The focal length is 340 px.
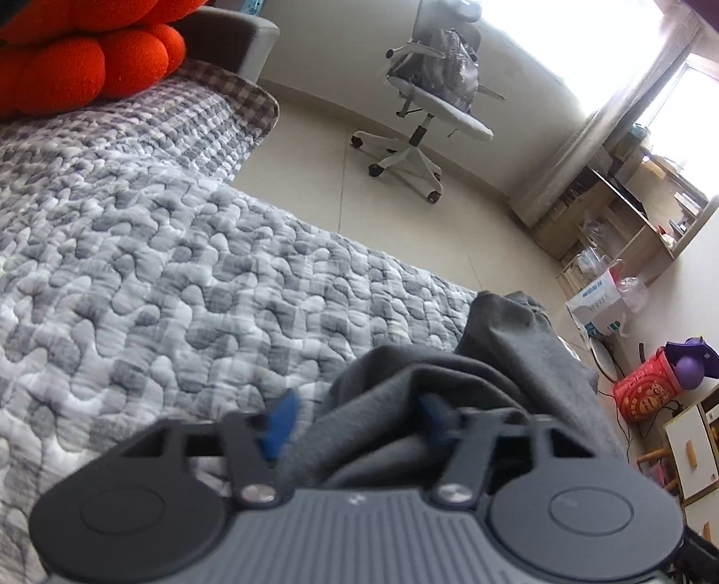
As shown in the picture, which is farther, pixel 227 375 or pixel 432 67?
pixel 432 67

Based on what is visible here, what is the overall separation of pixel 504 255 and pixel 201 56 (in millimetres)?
1597

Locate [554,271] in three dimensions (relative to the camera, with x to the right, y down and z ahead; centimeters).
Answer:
(131.0, -30.1, 193.5)

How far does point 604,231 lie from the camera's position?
1757mm

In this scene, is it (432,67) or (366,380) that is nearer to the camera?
(366,380)

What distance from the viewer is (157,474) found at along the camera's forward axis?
58mm

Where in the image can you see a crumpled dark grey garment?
(516, 360)

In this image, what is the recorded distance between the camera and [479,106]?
68.51 inches

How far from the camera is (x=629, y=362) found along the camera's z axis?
4.590 feet

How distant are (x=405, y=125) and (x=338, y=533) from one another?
87.67 inches

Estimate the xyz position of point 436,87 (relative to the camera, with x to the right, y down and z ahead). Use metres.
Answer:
(0.355, -1.022, 1.214)

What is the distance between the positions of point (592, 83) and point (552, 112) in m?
0.453

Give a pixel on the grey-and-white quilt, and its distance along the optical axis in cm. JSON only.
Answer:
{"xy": [157, 268], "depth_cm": 16.9}

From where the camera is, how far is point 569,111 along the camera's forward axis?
1660 millimetres

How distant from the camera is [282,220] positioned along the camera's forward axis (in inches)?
9.76

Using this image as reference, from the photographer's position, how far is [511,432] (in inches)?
3.21

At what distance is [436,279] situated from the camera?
297 mm

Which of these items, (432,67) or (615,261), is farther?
(615,261)

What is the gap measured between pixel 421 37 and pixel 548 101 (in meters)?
1.106
